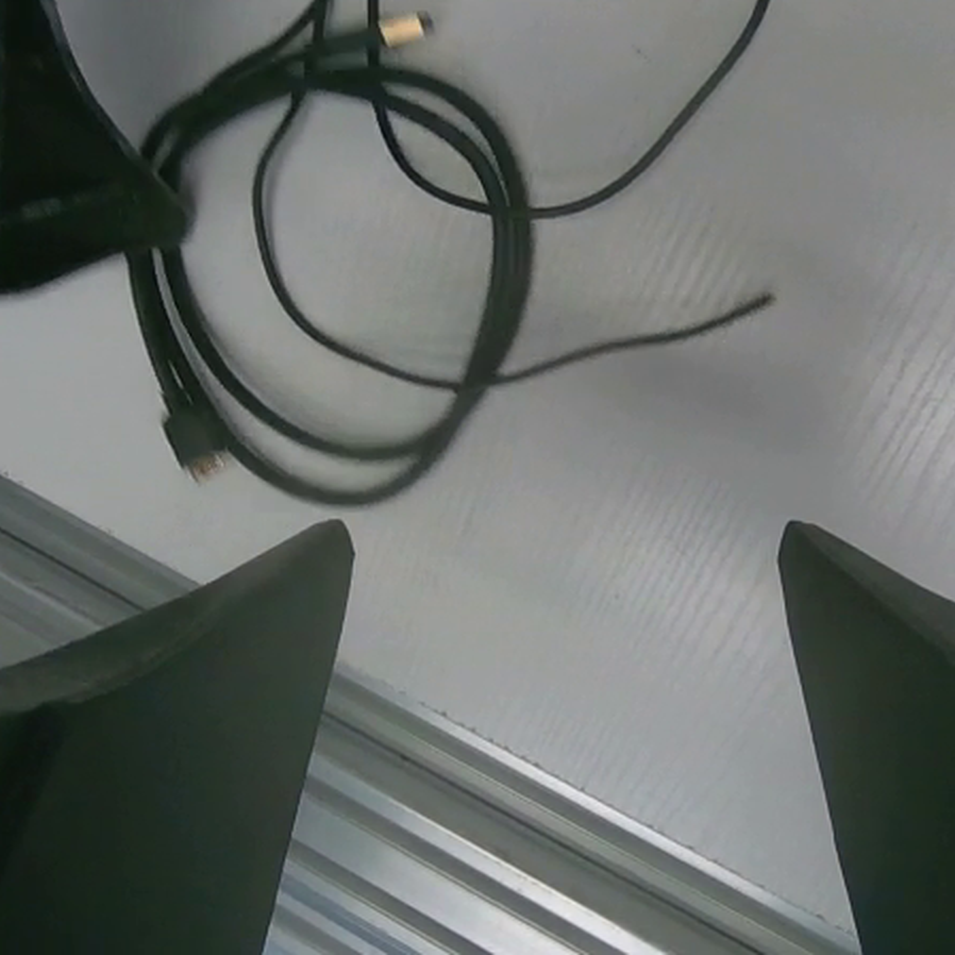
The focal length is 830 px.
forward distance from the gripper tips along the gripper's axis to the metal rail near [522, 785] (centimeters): 1.4
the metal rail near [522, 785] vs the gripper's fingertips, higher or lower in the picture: lower
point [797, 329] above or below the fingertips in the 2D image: above
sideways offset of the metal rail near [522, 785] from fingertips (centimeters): left 1.4
